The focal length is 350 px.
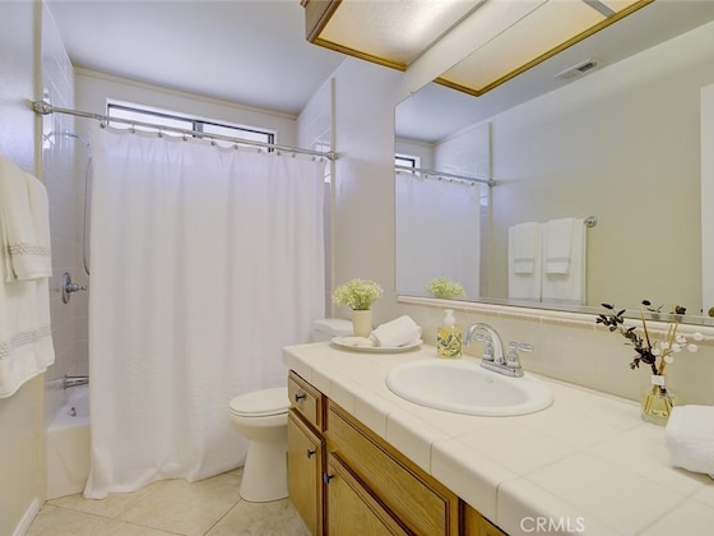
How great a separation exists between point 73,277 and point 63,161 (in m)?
0.74

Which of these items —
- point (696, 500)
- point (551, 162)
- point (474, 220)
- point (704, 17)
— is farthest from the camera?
point (474, 220)

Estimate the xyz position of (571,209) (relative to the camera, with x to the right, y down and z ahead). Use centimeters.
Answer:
(65, -17, 104)

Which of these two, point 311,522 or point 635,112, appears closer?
point 635,112

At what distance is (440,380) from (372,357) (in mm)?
273

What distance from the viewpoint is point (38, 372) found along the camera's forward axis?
55.1 inches

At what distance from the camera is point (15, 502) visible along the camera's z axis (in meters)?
1.52

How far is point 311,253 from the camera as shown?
2309 millimetres

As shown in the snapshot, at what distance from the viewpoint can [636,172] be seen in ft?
2.88

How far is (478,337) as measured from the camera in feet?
3.85

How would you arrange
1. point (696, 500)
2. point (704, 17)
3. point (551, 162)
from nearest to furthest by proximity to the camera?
1. point (696, 500)
2. point (704, 17)
3. point (551, 162)

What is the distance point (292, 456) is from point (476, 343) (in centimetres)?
88

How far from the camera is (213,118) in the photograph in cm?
286

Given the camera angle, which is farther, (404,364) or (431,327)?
(431,327)

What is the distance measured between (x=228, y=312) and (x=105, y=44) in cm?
178

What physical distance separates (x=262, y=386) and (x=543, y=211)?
183cm

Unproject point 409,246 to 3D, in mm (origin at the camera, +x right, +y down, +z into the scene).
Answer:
(266, -104, 1733)

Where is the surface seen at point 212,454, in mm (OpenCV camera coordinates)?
(-816, 1061, 2032)

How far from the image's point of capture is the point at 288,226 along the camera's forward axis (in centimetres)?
226

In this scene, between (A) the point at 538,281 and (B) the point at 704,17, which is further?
(A) the point at 538,281

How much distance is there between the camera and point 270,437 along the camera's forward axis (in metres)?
1.77

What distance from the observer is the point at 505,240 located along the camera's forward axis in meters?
1.26

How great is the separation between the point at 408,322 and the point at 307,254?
1020mm
